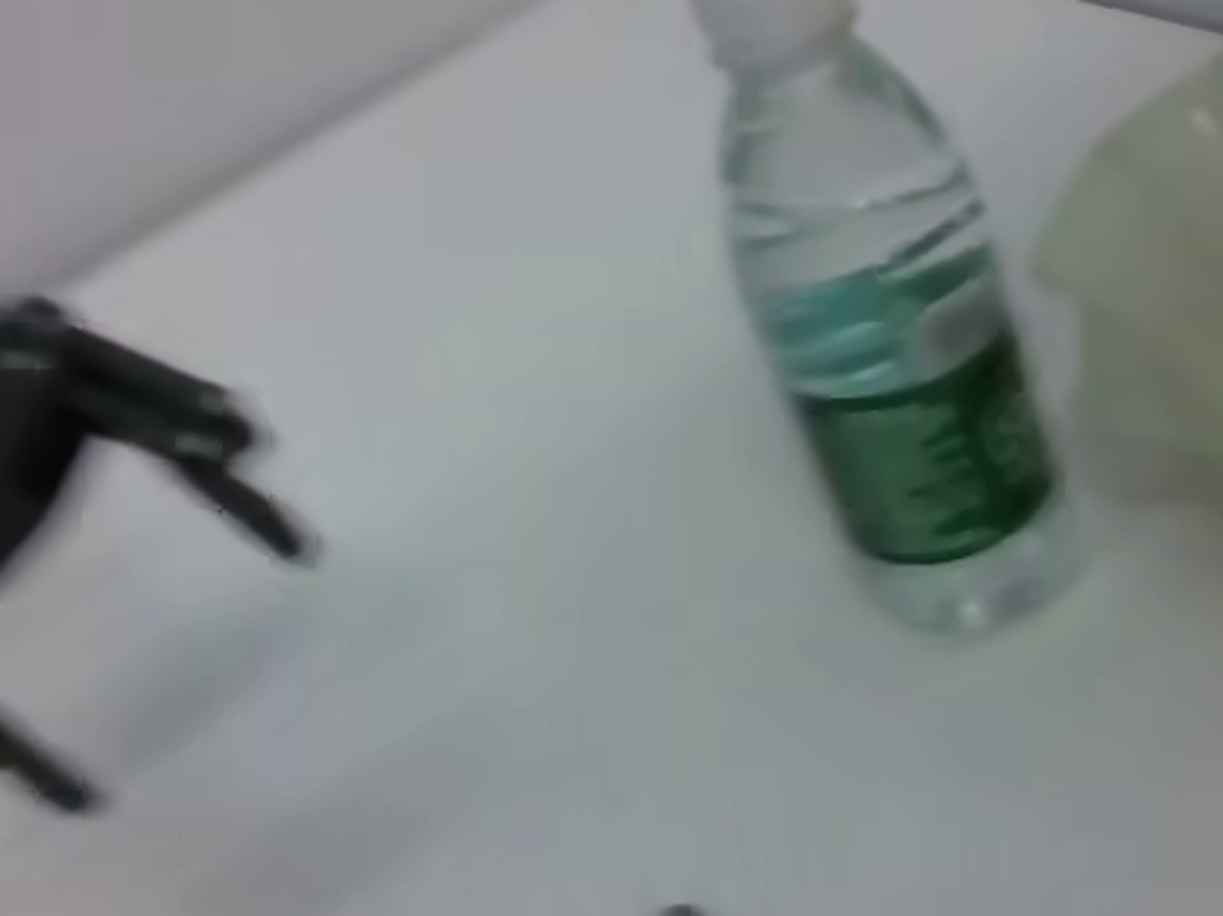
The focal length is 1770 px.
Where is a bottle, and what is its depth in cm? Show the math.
Location: (861, 256)
Opposite edges: (752, 314), (988, 235)
Size in the image = sqrt((988 - 752)^2 + (314 - 235)^2) = 249 px
Actual size ≈ 5.6 cm
Distance from the camera = focal length * actual size / size in the image = 1770 * 5.6 / 249 = 39.8 cm
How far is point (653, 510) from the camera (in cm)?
54.3
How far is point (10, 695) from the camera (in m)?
0.589
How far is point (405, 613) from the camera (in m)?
0.548
